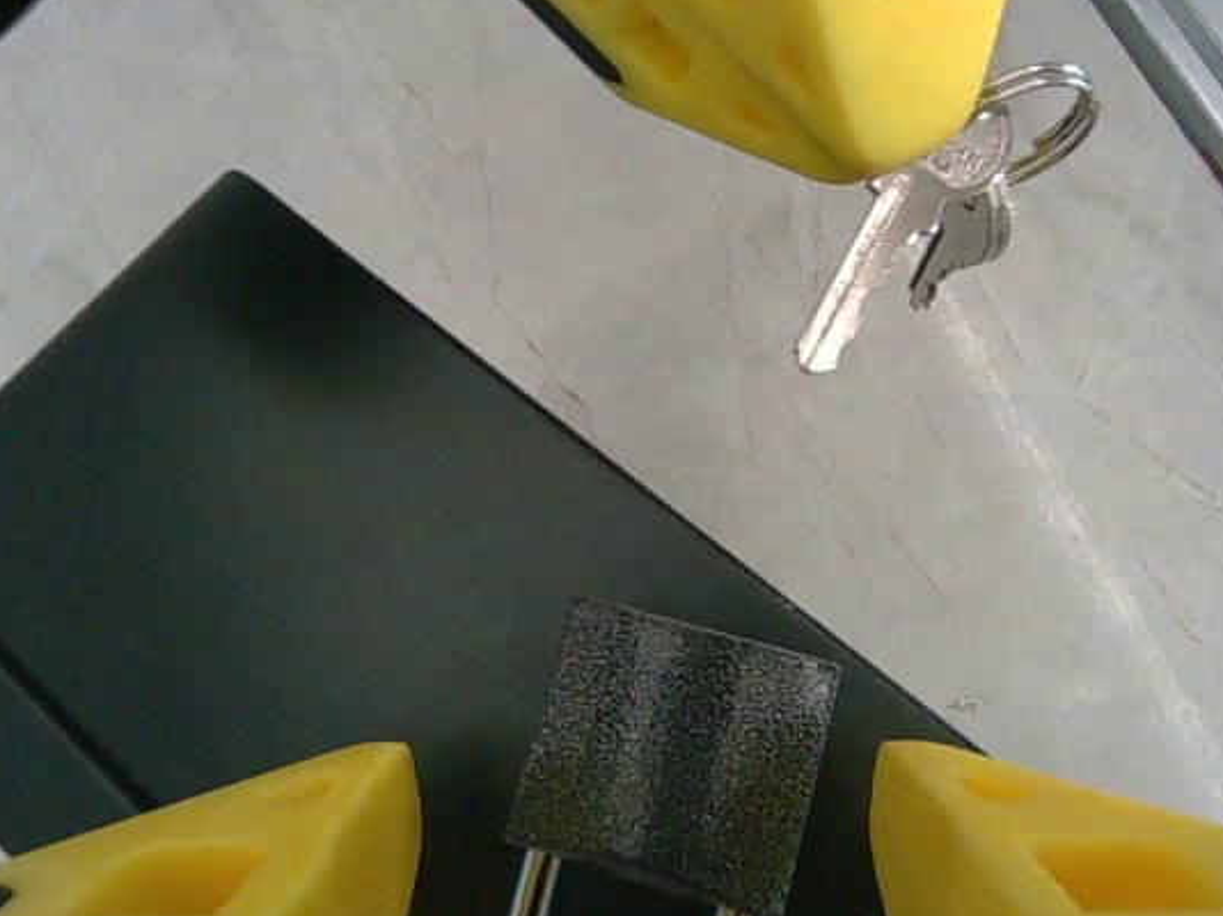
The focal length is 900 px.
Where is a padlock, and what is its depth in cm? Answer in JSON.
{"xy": [676, 752], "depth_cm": 9.3}
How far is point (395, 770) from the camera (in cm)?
8.5
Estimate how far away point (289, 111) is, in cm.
34.3
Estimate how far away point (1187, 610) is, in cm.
27.7
